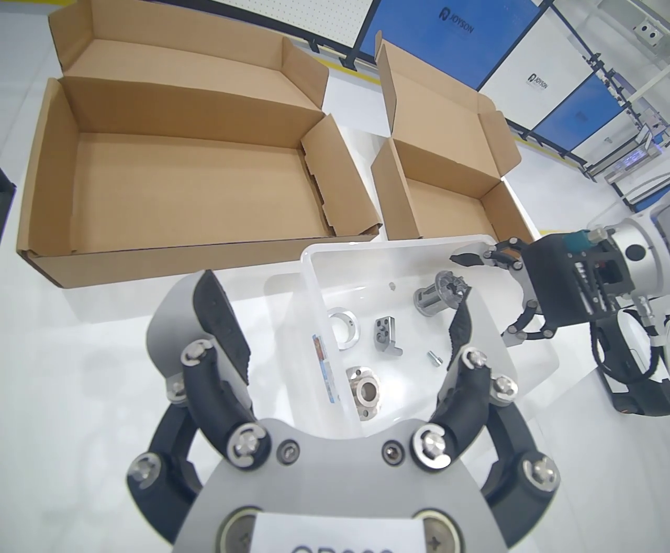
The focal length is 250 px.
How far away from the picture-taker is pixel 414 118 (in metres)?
0.464

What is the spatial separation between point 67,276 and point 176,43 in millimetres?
407

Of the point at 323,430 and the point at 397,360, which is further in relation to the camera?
the point at 397,360

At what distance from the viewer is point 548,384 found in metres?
0.423

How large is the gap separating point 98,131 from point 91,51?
0.450ft

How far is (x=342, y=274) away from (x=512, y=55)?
336.0 centimetres

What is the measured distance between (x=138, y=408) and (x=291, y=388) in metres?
0.136

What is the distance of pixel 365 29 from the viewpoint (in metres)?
1.750

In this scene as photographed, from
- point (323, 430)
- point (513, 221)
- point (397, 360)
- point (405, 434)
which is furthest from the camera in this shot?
point (513, 221)

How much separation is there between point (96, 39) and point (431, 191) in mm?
612

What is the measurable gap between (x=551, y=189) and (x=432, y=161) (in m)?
3.341

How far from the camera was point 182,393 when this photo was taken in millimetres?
82

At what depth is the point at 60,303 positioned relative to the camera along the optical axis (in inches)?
8.33

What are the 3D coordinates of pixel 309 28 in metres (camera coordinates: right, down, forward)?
(-0.172, -1.743, 1.644)

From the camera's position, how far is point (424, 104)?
49.8cm

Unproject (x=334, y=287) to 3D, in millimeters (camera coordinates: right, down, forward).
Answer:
(1, 12, 326)

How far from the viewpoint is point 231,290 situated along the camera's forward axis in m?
0.279

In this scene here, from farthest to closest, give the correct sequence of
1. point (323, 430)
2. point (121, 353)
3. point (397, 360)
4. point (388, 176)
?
point (388, 176) > point (397, 360) > point (323, 430) > point (121, 353)

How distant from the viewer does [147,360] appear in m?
0.221

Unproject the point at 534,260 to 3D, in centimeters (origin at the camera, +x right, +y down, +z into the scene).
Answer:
(16.1, -1.5, 19.5)

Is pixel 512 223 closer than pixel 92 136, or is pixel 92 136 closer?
pixel 92 136

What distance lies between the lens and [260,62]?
1.448 feet

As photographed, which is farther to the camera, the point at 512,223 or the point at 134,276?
the point at 512,223
